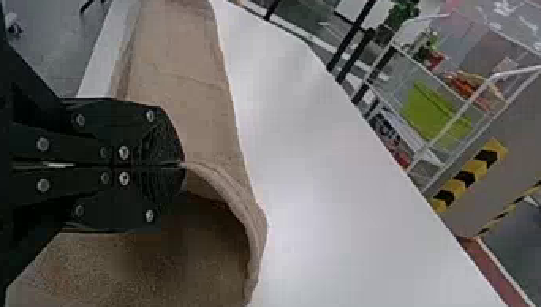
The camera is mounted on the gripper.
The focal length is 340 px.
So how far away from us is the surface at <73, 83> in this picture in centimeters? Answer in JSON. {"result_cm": 178.4}
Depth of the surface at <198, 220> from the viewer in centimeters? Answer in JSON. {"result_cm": 30.4}
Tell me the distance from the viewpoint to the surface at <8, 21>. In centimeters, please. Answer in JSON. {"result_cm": 176.1}
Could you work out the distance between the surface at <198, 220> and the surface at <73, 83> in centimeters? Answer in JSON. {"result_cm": 178.1}
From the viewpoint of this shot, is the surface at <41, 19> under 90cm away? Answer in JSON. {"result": false}
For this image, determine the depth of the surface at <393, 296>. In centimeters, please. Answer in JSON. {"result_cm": 37.3}
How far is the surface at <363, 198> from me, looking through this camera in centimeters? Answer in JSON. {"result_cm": 52.3}
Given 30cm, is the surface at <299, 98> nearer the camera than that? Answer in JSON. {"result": false}
